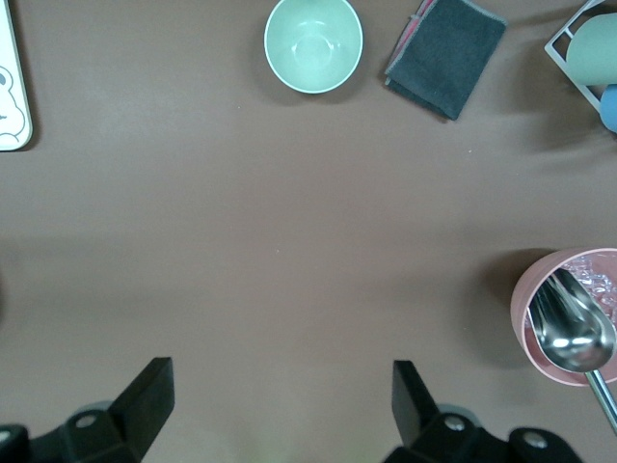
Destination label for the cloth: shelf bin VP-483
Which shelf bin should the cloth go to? VP-483
Need depth of the metal spoon near (x=571, y=328) from the camera. Measure in cm. Tell me briefly. It's 52.1 cm away.
Say which is more distant from the camera: the spot at pixel (x=472, y=207) or the spot at pixel (x=171, y=383). Tell me briefly. the spot at pixel (x=472, y=207)
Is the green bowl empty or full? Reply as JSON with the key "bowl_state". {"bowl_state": "empty"}
What's the range from the camera to the spot at pixel (x=236, y=274), in cm? Tell me briefly. About 56.4 cm from the camera.
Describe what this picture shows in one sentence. A robot gripper's two black fingers reach over a plain brownish-grey surface with a green bowl, a dark folded cloth, a pink container with a metal utensil in it, and a few partly visible items around the edges.
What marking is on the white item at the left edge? A cartoon animal line drawing
Estimate, in the real 3D scene, the distance from the spot at pixel (x=171, y=383) to the metal spoon near (x=571, y=328). Measure in cm. Tell me briefly. Roughly 56.8 cm in a straight line.
